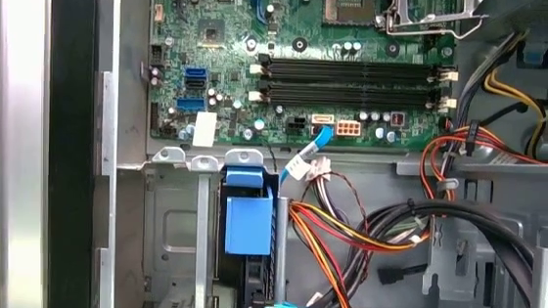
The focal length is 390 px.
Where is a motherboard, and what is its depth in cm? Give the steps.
Position in the image: (272, 40)
Edges: (151, 36), (454, 46)
Size in the image = sqrt((454 - 151)^2 + (46 - 36)^2) = 303 px
Real size ≈ 24.6 cm
Depth = focal length * real size / size in the image = 390 * 24.6 / 303 = 31.7 cm
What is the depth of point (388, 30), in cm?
30.9
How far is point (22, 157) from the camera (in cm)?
33.9
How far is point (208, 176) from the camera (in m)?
0.180
